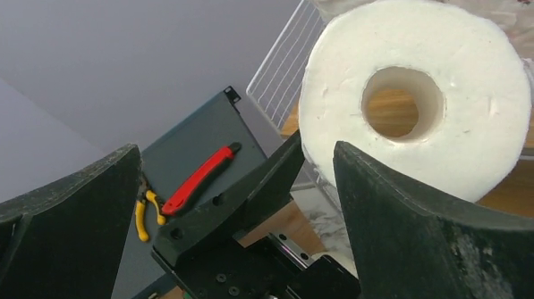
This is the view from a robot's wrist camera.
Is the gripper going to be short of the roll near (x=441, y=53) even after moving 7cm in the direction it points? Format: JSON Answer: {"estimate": false}
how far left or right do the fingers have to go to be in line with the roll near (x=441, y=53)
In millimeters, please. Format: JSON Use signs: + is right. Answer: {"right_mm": 99}
